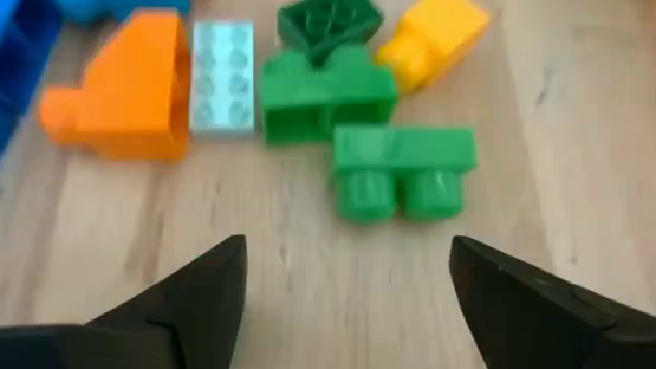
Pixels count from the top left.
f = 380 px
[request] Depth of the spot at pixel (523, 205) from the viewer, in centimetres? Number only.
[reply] 19.9
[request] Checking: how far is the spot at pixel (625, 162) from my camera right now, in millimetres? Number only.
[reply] 216
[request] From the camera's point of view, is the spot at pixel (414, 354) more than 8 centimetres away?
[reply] Yes
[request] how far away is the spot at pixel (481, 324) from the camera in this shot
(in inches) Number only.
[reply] 3.6
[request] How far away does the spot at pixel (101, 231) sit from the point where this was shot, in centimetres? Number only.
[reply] 16.8
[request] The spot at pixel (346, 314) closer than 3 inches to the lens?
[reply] No
